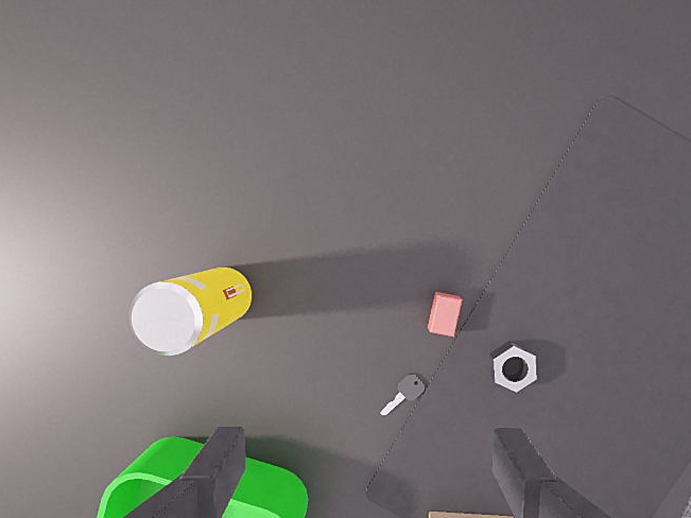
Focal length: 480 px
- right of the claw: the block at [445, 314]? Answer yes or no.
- Yes
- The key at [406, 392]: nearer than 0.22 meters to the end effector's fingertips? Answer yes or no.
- No
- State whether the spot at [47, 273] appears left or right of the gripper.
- Left
